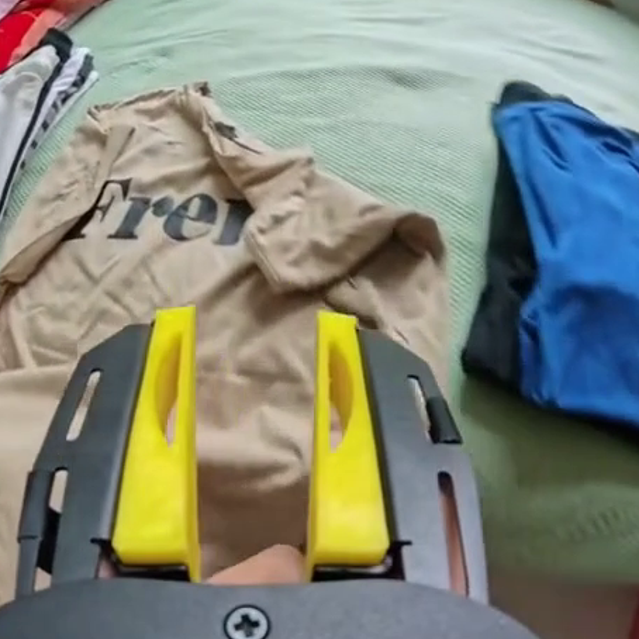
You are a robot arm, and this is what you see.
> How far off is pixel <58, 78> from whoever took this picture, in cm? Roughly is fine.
51 cm
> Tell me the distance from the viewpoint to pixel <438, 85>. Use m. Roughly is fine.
0.58 m
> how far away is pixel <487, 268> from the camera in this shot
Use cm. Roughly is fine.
39 cm
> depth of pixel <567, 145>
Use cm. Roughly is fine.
37 cm
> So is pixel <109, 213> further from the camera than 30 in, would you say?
No
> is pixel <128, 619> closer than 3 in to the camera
Yes
